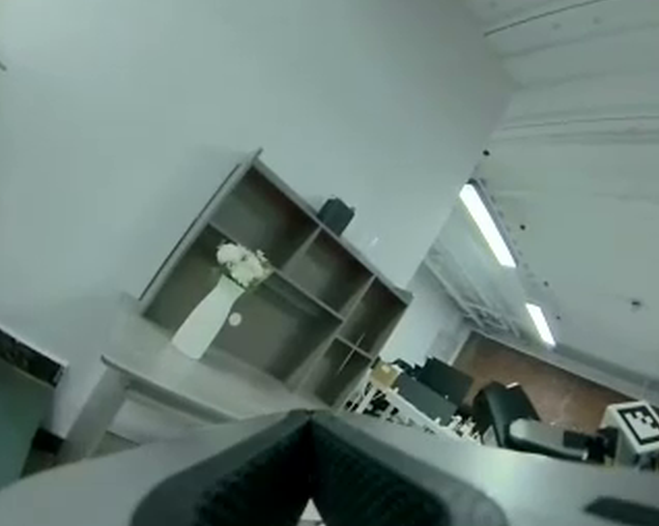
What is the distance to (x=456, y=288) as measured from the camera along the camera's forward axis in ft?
15.56

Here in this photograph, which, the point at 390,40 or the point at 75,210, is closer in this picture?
the point at 75,210

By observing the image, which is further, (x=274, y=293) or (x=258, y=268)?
(x=274, y=293)

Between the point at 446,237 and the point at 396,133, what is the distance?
292.6cm

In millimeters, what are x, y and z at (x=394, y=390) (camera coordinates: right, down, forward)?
(727, 1406, 3287)

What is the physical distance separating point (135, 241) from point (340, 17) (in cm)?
111.0

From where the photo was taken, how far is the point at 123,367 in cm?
48.5

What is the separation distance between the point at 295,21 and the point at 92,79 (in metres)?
0.71

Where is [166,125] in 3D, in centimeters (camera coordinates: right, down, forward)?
(-48.6, -41.7, 82.2)

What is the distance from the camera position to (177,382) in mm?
592

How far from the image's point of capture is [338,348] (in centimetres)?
127.8

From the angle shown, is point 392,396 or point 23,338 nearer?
point 23,338

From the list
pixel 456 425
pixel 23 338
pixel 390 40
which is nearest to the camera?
pixel 23 338

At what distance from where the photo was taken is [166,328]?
83.4 cm

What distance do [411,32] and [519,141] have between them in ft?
4.38

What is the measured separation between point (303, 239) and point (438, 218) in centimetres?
80.0

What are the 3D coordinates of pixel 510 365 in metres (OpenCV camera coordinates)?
(3.342, 1.886, 5.204)

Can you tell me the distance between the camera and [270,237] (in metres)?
1.06

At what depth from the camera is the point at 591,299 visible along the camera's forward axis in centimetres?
309.2

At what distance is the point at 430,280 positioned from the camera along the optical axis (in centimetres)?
486.3

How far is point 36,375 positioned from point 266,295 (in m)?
0.83

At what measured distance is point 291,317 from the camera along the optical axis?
1167 millimetres

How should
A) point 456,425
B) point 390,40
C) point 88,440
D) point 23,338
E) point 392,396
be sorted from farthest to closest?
1. point 392,396
2. point 456,425
3. point 390,40
4. point 23,338
5. point 88,440
